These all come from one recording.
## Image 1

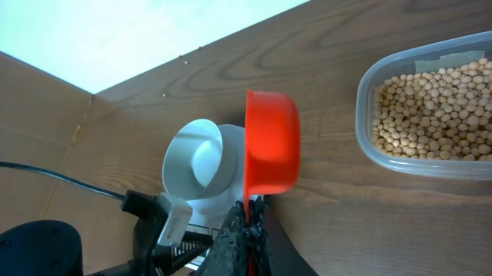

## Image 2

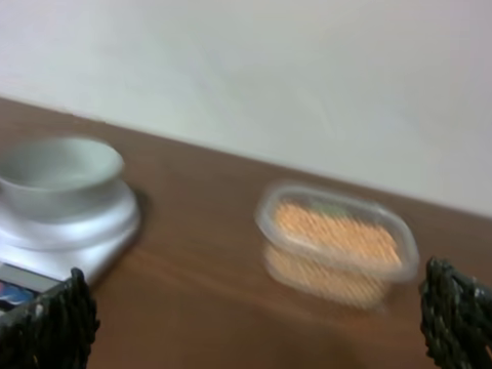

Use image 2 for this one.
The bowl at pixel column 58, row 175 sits 39 cm from the camera.
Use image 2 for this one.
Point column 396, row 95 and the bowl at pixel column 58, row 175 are 50 cm apart.
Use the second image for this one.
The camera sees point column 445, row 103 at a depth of 53 cm.
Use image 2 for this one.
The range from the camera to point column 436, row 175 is 58 cm.
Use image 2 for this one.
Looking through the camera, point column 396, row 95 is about 54 cm away.
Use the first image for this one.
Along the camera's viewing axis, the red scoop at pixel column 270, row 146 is 10 cm out.
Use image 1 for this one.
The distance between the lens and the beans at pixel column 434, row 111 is 22 cm.
